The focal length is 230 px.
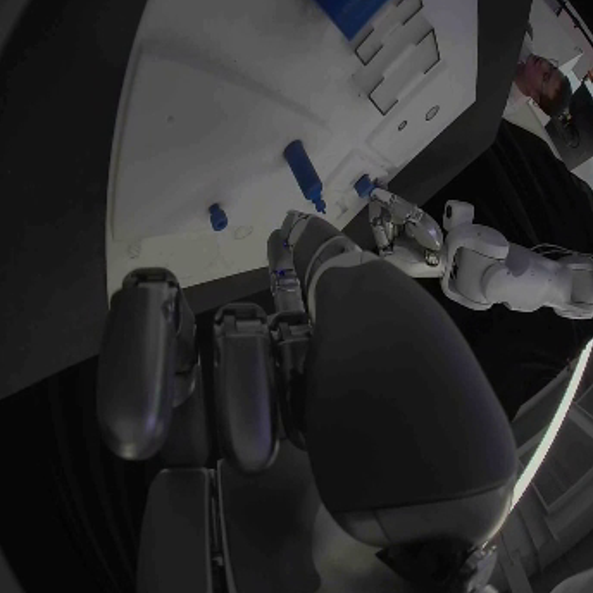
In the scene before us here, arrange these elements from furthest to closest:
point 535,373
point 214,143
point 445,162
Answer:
point 535,373, point 445,162, point 214,143

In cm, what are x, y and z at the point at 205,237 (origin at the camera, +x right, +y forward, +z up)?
(-9.5, 23.0, 4.8)

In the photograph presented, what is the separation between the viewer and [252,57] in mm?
106

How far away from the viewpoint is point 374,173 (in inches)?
11.90

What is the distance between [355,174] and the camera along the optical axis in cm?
27.9

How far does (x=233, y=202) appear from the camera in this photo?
0.189 metres

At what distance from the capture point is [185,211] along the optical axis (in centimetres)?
16.2

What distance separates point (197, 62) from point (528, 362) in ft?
4.871

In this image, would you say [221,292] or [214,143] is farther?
[221,292]

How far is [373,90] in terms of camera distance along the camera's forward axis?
0.143 metres

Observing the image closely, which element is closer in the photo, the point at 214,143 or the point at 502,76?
the point at 214,143

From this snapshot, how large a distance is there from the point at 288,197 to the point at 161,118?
0.517 ft

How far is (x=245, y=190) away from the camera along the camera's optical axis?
0.607 ft

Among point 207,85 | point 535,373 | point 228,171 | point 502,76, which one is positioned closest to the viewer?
point 207,85

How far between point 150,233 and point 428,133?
362 millimetres

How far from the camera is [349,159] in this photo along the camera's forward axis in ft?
0.805

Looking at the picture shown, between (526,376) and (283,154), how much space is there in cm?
143.0

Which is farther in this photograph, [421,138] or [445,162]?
[445,162]

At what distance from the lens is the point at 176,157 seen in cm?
12.2

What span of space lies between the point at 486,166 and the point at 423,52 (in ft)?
4.240

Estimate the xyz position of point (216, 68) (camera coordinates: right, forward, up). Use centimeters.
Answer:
(-4.7, 9.8, 9.6)

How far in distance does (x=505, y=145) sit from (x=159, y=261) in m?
1.607

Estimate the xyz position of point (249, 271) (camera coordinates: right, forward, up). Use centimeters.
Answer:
(-7.6, 36.9, 3.2)
